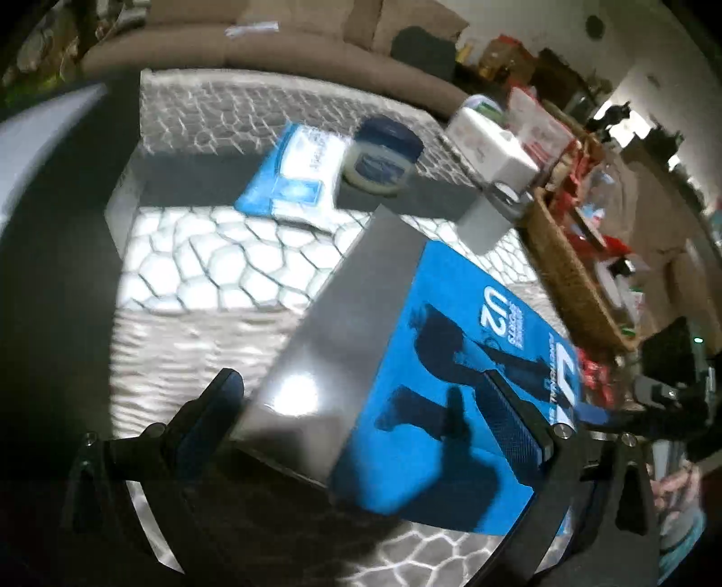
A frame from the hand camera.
1. I'm checking: the flat blue-and-white packet @ (297, 176) further than 10 centimetres from the camera?
Yes
2. So how much further back is the white box @ (491, 140) than the grey honeycomb-patterned cloth @ (216, 252), then? Roughly is fine. Say it as you would aloud.
Twenty-one centimetres
3. Range to the grey lidded cup @ (488, 216)? Roughly is fine. Say it as you would aloud.
Twenty-eight centimetres
4. Could you estimate how far the woven wicker basket @ (568, 270) is from the camera? Roughly is fine. Say it as you would aloud.
Thirty centimetres
5. Distance of the blue-lidded round jar @ (384, 158) relative to the white box @ (491, 140)? Roughly is fine. Say it as you would aloud.
Twenty-seven centimetres
